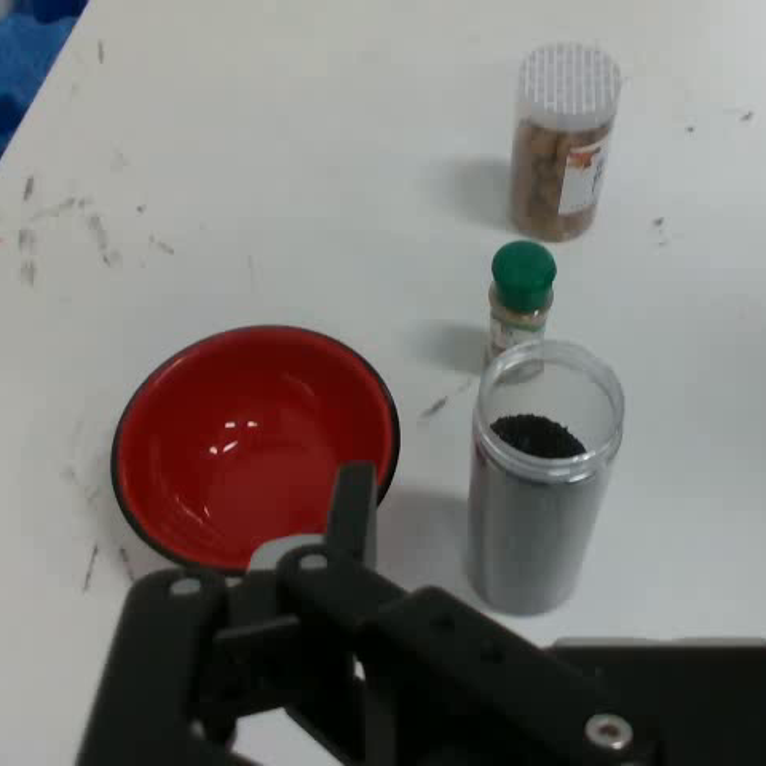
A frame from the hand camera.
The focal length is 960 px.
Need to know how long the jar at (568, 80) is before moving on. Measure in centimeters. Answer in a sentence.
The length of the jar at (568, 80) is about 12.9 centimetres.
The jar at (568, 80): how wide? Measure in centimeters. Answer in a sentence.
The width across the jar at (568, 80) works out to 6.0 centimetres.
